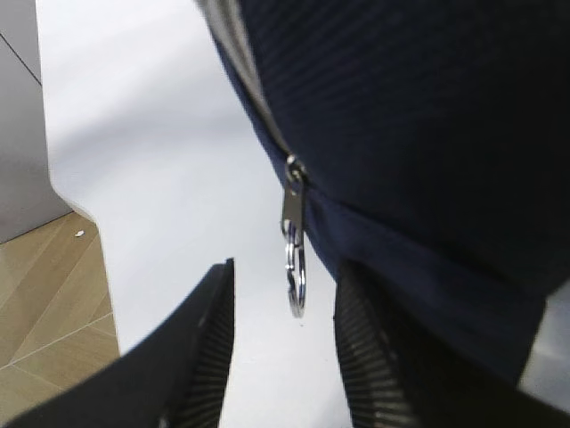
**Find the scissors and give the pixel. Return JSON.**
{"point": null}

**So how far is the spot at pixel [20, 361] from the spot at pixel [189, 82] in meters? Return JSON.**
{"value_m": 1.021}

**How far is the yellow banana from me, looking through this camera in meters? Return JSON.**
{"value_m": null}

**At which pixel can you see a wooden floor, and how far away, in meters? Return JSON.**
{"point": [53, 331], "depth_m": 1.064}

